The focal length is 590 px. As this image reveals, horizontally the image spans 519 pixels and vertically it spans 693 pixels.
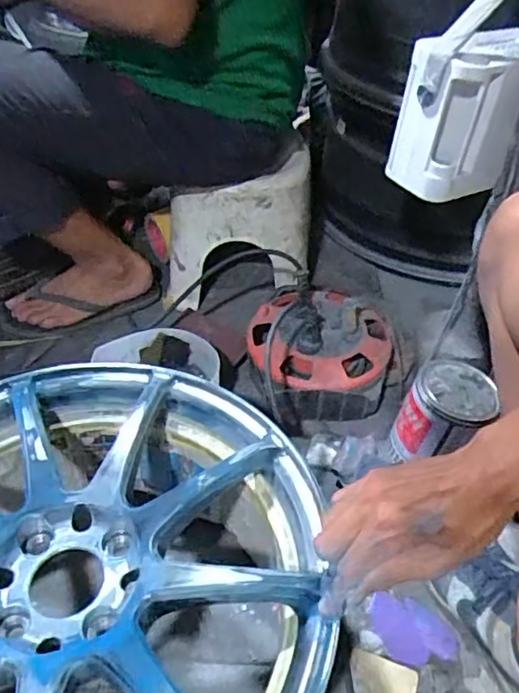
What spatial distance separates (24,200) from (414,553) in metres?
0.647

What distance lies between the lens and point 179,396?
60.2cm

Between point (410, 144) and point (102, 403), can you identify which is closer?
point (102, 403)

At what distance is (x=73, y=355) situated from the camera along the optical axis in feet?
2.935

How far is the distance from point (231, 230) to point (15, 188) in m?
0.302

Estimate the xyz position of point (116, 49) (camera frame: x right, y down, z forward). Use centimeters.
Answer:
(-16.4, -34.0, 66.0)

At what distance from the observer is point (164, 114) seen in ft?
2.391

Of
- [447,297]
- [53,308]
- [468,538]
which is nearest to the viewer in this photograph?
[468,538]

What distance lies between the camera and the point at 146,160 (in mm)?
791

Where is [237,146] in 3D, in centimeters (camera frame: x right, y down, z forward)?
(-3.0, -27.8, 80.9)

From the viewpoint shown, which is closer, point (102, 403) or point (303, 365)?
point (102, 403)

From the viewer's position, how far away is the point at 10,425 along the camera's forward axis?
590 mm

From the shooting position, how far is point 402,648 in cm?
60.3

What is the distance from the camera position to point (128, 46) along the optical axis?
25.58 inches

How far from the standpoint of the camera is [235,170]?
2.821 feet

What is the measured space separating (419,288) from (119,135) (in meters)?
0.597

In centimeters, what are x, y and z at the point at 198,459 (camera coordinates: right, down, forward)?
(-6.4, 12.0, 62.2)

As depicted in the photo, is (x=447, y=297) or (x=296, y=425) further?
(x=447, y=297)

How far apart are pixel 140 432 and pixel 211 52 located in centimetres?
44.3

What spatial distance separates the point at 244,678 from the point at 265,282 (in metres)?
0.611

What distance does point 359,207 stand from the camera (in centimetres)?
109.5

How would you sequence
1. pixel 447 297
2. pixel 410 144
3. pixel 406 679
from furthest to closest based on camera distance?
pixel 447 297
pixel 410 144
pixel 406 679

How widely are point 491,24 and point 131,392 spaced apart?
55.2 centimetres
